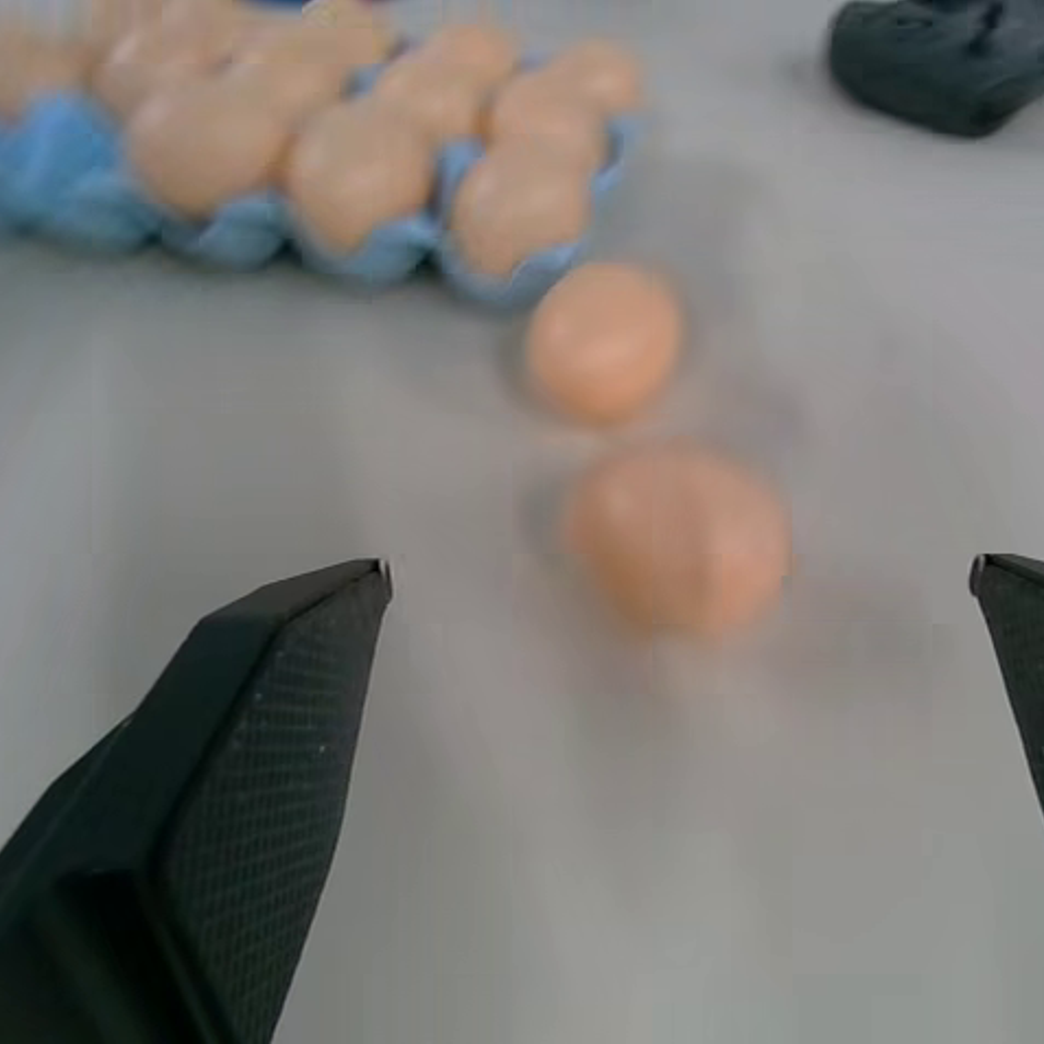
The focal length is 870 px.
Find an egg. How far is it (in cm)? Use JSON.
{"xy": [675, 528], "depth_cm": 17.3}
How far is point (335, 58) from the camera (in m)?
0.313
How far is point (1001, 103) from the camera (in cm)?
37.1
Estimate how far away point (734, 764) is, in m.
0.163
